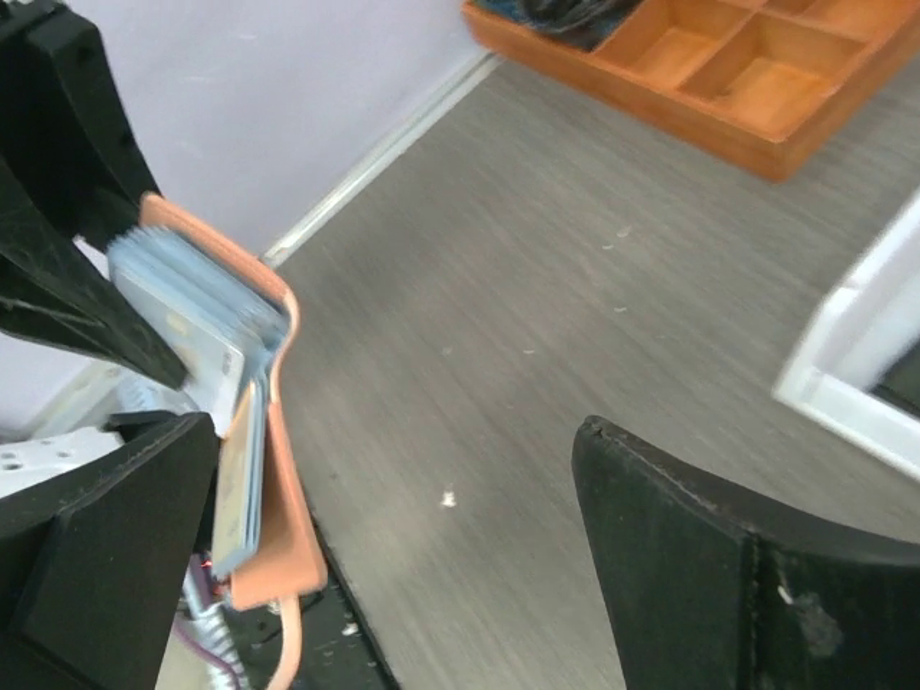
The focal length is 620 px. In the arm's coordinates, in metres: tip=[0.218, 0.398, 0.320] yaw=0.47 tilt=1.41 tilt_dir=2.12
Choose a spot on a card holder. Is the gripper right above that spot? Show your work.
Card holder: pixel (283, 571)
Going straight down, the gripper lands at: (608, 596)
Gap right in the image ≈ -0.054 m
Gap up in the image ≈ -0.023 m, ignoring height (the point only appears above the landing spot because of the viewpoint)
Image right, in the arm's axes = (cos(yaw), sin(yaw)) = (cos(0.47), sin(0.47)) = (0.892, 0.453)
Image up, in the arm's axes = (-sin(yaw), cos(yaw)) = (-0.453, 0.892)
Move = gap right × image right + gap up × image up = -0.054 × (0.892, 0.453) + (-0.023) × (-0.453, 0.892) = (-0.038, -0.045) m
New position = tip + move = (0.218, 0.398) + (-0.038, -0.045) = (0.180, 0.353) m
Length of the move = √((-0.038)² + (-0.045)²) = 0.059 m
Lined up (within 0.02 m)? 0.059 ≥ 0.02, so no
